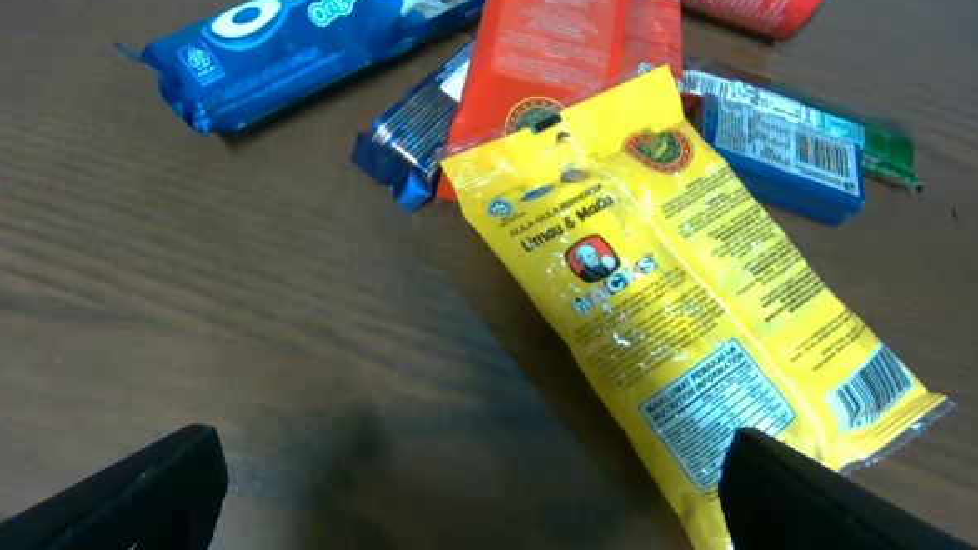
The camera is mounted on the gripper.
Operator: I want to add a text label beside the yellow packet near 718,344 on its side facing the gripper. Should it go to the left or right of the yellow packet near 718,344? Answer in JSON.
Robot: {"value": "left"}
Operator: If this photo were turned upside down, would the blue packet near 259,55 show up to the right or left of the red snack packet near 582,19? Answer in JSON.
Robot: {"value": "right"}
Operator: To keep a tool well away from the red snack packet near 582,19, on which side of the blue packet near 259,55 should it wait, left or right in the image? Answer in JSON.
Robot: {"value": "left"}
